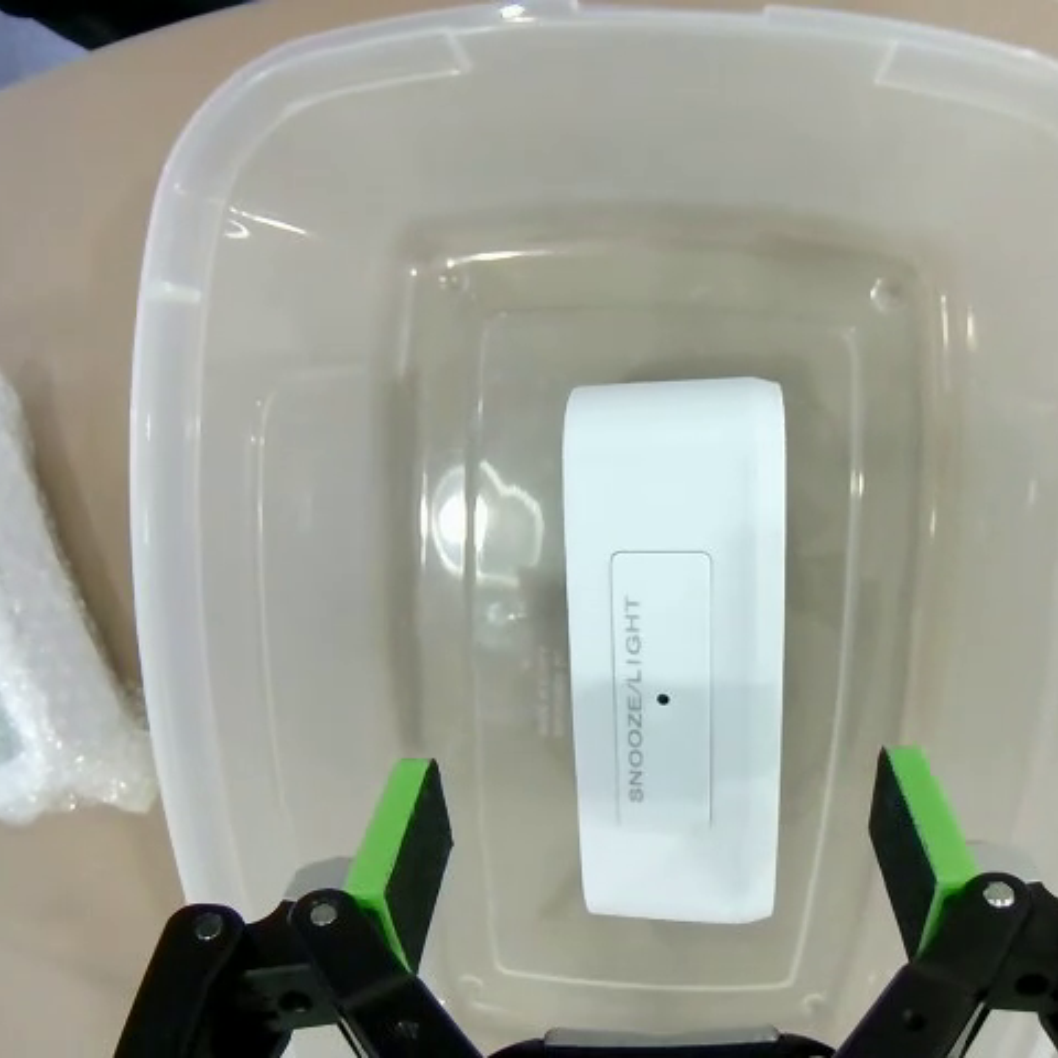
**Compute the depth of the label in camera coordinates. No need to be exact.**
about 169 mm

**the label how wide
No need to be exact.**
about 21 mm

